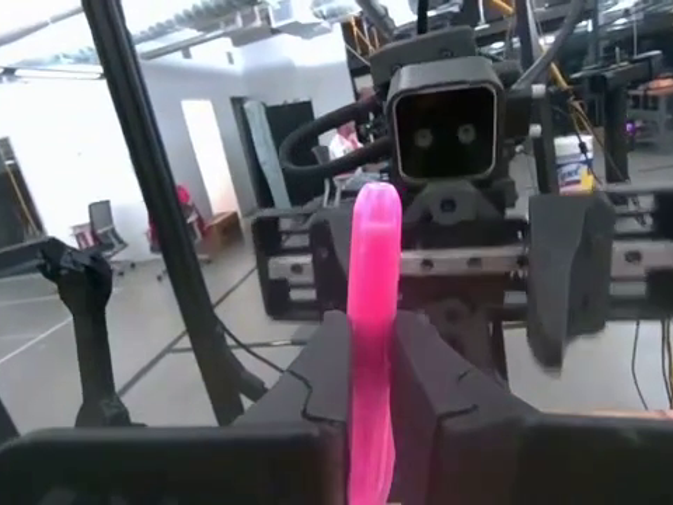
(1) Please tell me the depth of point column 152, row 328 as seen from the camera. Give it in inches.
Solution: 149.2
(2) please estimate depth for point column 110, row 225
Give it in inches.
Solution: 217.7
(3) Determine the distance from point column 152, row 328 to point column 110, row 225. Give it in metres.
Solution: 2.363
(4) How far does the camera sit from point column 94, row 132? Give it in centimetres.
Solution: 531.5
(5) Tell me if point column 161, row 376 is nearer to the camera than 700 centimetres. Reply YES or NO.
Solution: YES
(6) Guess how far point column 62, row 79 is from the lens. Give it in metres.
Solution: 5.123
